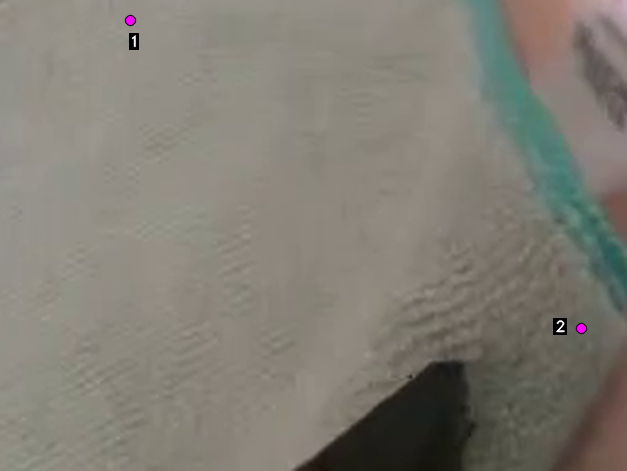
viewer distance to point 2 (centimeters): 11.3
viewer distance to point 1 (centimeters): 18.7
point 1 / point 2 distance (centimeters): 12.4
